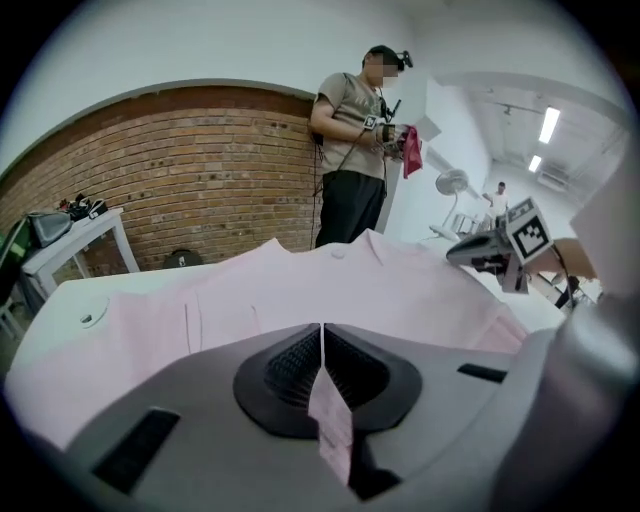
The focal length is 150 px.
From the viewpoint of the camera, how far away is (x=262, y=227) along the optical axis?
1.10 m

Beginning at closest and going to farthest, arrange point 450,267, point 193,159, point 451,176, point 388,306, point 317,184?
point 388,306 → point 450,267 → point 451,176 → point 193,159 → point 317,184

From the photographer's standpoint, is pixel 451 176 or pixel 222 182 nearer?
pixel 451 176

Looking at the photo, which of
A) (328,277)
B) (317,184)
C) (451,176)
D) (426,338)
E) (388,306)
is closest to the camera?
(426,338)

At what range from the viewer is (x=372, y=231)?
0.32 metres

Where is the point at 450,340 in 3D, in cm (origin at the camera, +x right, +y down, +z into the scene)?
(13.4, 9.2, 11.4)

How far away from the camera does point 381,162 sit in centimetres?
66.8

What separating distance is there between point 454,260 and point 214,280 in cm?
39.1

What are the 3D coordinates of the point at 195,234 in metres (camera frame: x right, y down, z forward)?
(-0.870, -0.120, 0.870)

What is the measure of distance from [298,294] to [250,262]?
8.2 cm

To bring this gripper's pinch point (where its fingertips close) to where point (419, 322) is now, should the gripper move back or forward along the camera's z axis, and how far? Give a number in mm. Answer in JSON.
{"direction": "forward", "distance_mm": 25}

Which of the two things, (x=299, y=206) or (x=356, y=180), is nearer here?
(x=356, y=180)

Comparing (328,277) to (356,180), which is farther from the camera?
(356,180)

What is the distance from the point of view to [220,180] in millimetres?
807

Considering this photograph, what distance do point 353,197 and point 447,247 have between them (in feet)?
1.44

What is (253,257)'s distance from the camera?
19.8 cm

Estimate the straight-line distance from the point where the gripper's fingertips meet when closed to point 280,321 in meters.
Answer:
0.05

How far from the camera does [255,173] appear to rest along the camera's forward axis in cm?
89.4

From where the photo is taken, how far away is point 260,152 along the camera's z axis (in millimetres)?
843

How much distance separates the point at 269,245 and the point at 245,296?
101mm

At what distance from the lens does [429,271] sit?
0.758 ft

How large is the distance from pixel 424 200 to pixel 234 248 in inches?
99.72

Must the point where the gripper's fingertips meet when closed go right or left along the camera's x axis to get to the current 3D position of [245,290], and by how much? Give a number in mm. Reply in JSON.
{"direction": "left", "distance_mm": 89}

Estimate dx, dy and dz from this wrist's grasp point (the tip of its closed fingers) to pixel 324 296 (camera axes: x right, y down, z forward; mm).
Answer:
(-4, -4, 53)

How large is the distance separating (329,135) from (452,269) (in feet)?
2.37

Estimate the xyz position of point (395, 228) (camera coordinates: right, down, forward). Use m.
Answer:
(0.848, -0.265, 1.605)

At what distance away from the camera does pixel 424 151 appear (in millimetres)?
1247
